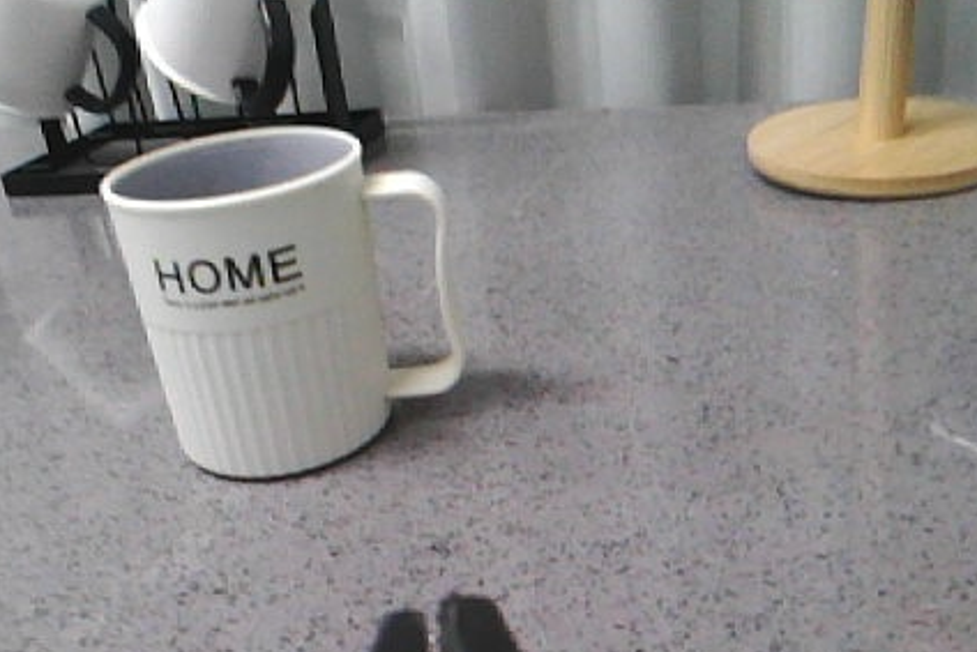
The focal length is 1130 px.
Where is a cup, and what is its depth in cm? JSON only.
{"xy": [243, 231], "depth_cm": 32.7}
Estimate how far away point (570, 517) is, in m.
0.33
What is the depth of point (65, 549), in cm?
35.4
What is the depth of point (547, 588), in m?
0.30
